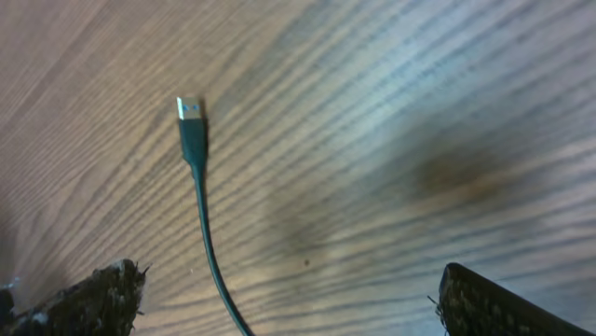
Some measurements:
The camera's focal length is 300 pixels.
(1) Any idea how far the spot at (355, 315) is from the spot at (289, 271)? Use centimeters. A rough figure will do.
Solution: 4
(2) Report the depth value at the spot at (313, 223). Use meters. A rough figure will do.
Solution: 0.17
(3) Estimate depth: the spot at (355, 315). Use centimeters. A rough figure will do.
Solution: 16
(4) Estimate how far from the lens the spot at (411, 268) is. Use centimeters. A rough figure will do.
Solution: 15
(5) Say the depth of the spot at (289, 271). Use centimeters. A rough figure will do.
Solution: 17
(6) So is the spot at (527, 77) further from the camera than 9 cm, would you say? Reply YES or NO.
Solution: YES.
